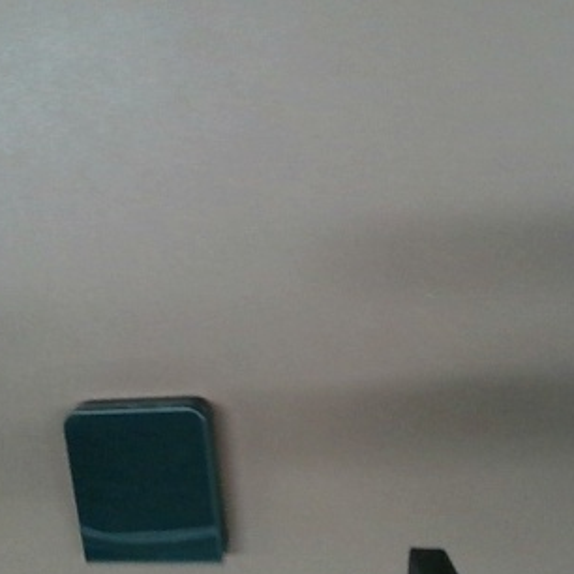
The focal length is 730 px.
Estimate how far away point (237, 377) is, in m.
0.352
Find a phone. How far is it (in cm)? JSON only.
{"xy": [143, 483], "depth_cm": 35.6}
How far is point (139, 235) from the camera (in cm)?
34.3
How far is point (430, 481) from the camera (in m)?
0.348
